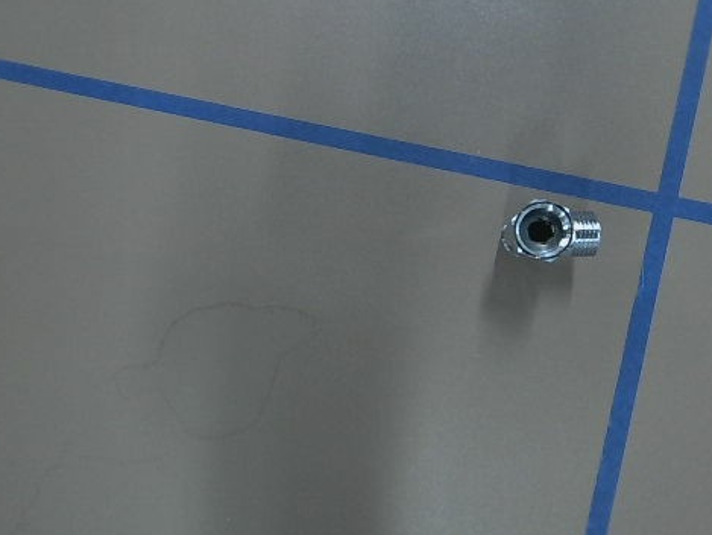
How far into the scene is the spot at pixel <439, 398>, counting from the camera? about 35.0 centimeters
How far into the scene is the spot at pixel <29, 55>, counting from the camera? about 36.2 centimeters
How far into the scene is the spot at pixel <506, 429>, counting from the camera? about 34.8 centimeters
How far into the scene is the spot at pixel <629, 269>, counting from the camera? about 34.3 centimeters
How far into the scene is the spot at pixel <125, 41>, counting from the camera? about 35.8 centimeters
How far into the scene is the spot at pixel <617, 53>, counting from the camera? about 34.2 centimeters
